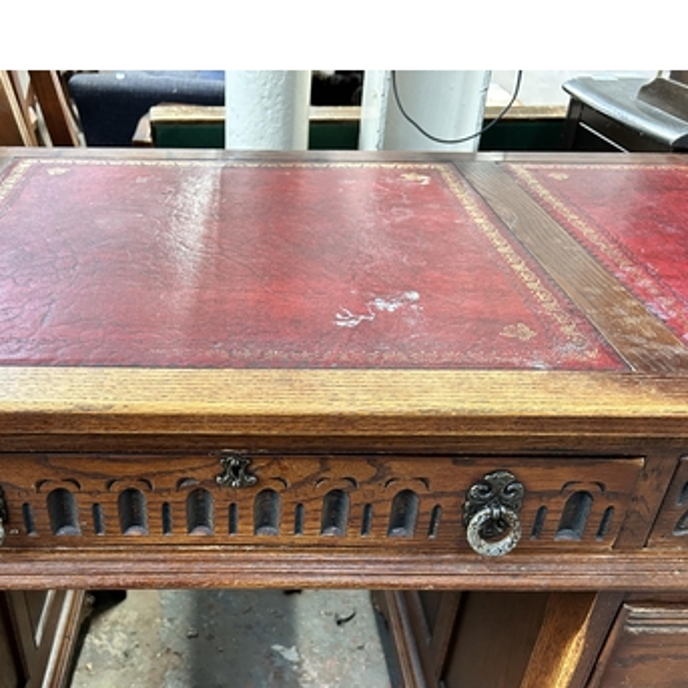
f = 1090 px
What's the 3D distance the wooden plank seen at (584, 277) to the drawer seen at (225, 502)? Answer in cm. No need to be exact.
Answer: Roughly 36 cm.
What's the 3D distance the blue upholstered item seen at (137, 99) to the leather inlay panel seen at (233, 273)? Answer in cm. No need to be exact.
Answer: Roughly 144 cm.
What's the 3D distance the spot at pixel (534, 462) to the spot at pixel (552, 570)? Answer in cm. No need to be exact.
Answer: Roughly 10 cm.
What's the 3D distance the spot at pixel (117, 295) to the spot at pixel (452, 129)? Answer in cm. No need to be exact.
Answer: Roughly 89 cm.
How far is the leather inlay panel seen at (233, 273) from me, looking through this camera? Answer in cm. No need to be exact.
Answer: About 91 cm.
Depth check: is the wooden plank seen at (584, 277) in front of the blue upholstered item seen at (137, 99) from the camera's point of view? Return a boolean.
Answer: true
